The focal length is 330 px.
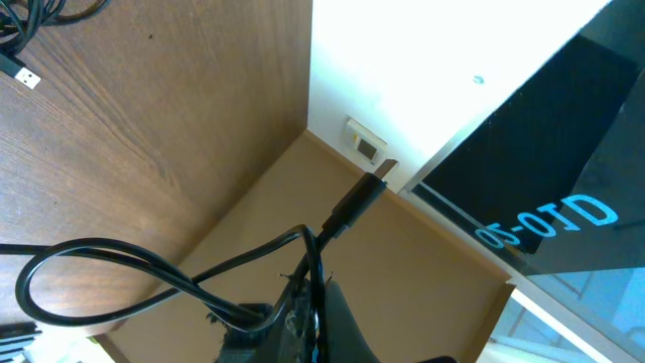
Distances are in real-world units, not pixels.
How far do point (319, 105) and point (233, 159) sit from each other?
0.986 ft

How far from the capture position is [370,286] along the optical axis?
930 millimetres

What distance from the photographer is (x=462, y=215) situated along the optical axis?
96.0cm

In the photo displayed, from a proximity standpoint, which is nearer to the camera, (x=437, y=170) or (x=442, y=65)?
(x=442, y=65)

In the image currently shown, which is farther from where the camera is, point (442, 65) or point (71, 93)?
point (442, 65)

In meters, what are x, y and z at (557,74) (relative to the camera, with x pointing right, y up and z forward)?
(0.334, 0.154, 0.461)

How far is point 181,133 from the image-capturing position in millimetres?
544

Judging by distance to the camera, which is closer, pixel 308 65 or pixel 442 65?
pixel 442 65

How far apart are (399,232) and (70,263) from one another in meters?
0.794

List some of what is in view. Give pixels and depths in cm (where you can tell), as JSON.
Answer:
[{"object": "cables", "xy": [353, 205]}, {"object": "dark panel", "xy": [564, 142], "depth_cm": 54.4}]

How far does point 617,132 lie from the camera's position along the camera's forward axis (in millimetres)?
479

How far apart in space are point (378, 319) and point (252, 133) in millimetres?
600

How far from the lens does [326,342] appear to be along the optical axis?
0.203 ft

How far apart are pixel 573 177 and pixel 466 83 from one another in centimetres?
26.9

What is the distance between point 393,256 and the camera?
96.5 cm

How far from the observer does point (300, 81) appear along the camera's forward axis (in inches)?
31.58

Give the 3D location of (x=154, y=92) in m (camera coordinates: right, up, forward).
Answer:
(-0.226, 0.121, 0.436)

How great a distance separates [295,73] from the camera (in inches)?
29.59
